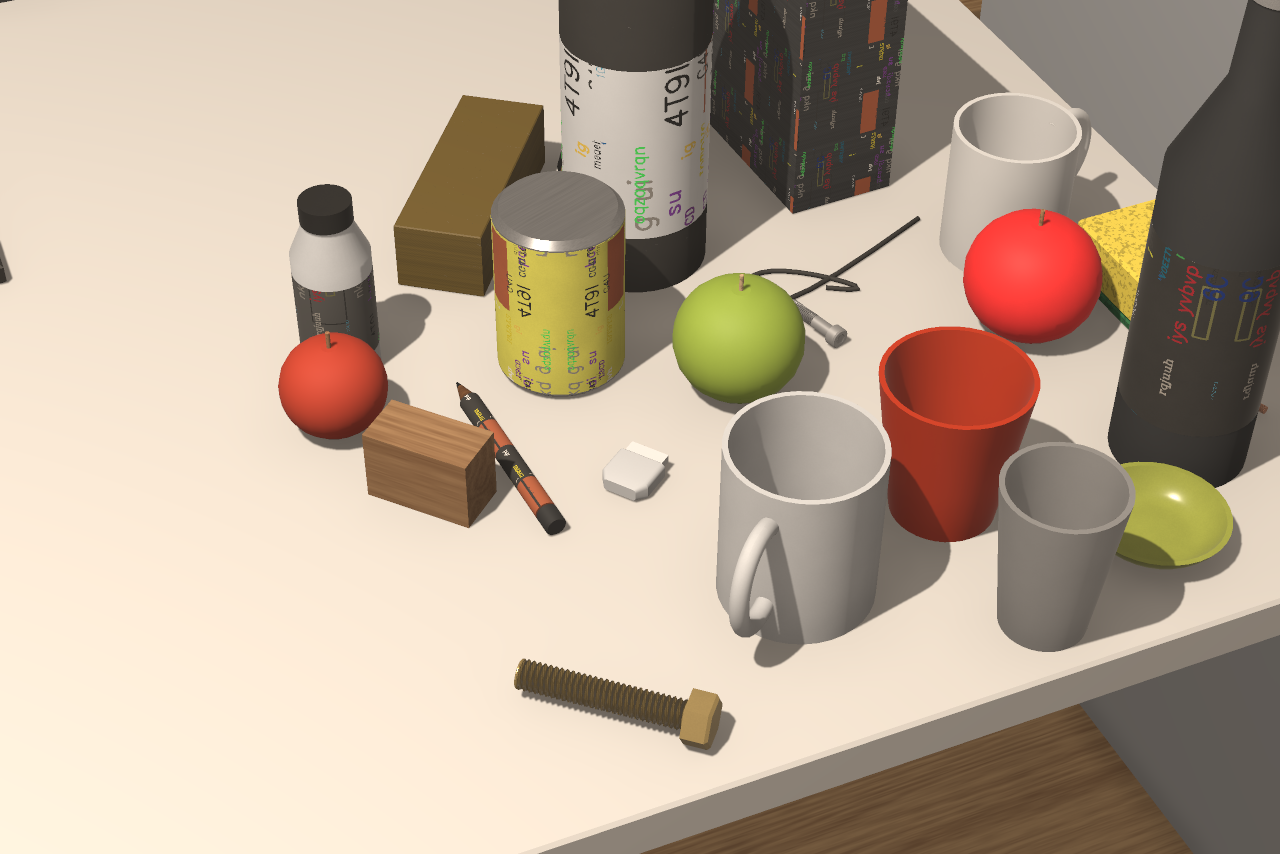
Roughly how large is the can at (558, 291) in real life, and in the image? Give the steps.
Real span ≈ 12.7 cm
Endpoints: (558, 171), (558, 396)
Apparent span = 396 − 171 = 225 px
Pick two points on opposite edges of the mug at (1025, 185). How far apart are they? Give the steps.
Real span ≈ 7.4 cm
Endpoints: (947, 176), (1071, 191)
Apparent span = √((1071 − 947)² + (191 − 176)²) = 125 px
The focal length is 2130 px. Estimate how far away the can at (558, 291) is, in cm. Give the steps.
Distance from the camera = focal length × real span ÷ apparent span = 2130 × 12.7 ÷ 225 = 120.2 cm
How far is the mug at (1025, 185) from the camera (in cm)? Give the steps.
Distance from the camera = focal length × real span ÷ apparent span = 2130 × 7.4 ÷ 125 = 126.1 cm
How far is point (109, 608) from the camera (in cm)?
108.7
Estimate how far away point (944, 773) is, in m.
2.048
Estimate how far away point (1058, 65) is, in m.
1.842
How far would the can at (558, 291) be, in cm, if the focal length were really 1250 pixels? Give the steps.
Distance from the camera = focal length × real span ÷ apparent span = 1250 × 12.7 ÷ 225 = 70.6 cm
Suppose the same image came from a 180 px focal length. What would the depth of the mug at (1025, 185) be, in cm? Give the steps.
Distance from the camera = focal length × real span ÷ apparent span = 180 × 7.4 ÷ 125 = 10.7 cm
